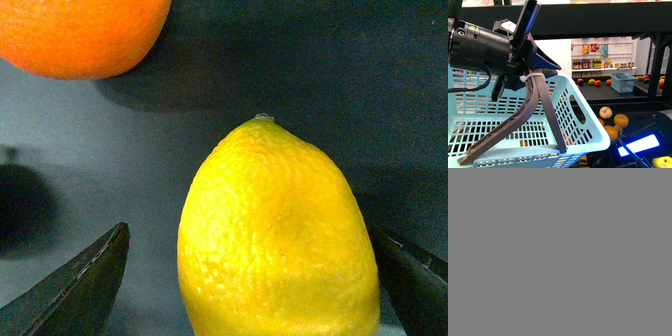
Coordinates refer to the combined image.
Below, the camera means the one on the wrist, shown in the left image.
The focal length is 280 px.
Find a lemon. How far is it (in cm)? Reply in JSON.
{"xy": [276, 232], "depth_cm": 6.9}
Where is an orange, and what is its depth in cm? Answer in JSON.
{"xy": [77, 36], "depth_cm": 9.3}
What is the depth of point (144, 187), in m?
0.145
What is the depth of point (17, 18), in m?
0.085
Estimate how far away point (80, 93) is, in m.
0.158
